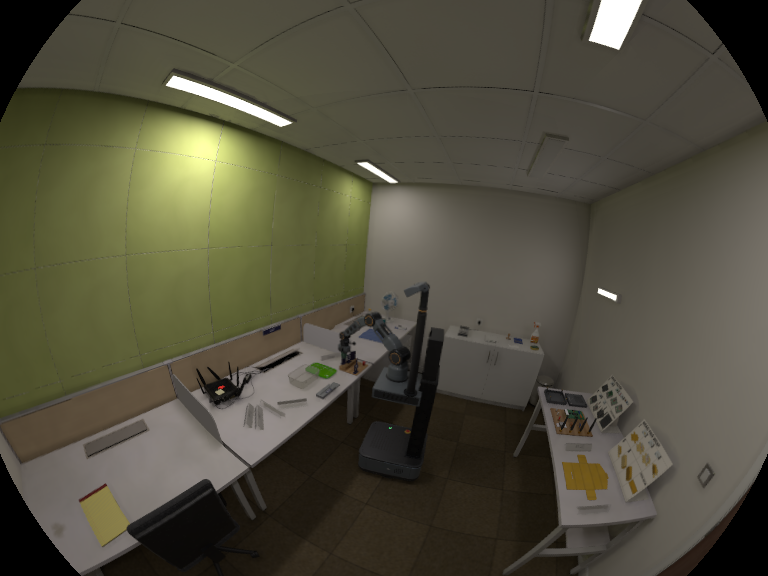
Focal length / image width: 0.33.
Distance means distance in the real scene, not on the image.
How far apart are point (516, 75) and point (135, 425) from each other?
264.9cm

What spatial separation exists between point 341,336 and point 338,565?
5.550ft

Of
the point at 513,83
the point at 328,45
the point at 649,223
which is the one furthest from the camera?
the point at 649,223

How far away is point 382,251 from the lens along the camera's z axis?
136.33 inches

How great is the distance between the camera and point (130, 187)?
792mm

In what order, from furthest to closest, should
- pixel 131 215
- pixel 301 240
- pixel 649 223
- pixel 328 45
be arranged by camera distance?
pixel 301 240 → pixel 649 223 → pixel 131 215 → pixel 328 45

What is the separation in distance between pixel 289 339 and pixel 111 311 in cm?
163.6

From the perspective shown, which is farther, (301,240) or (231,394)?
(301,240)

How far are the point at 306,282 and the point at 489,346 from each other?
2.090m

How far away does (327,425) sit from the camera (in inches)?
87.39

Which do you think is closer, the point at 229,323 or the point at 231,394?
the point at 231,394

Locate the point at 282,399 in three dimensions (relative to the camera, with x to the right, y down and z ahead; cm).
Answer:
(-67.7, 74.4, 147.6)

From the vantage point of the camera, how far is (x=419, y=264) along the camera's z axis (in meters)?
3.279

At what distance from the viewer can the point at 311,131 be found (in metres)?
1.600

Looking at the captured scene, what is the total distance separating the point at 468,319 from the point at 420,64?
287.0 centimetres

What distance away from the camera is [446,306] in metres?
3.213

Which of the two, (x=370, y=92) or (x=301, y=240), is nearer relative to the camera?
(x=370, y=92)

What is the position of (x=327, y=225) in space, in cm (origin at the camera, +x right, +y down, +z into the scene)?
(-60.9, -67.3, 261.4)

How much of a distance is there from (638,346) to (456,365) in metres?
2.001

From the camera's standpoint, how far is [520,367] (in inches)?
97.60

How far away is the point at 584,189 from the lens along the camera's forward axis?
1.852 meters

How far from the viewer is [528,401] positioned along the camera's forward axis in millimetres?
2705

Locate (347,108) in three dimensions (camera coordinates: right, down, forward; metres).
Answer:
(-0.220, -1.083, 1.244)
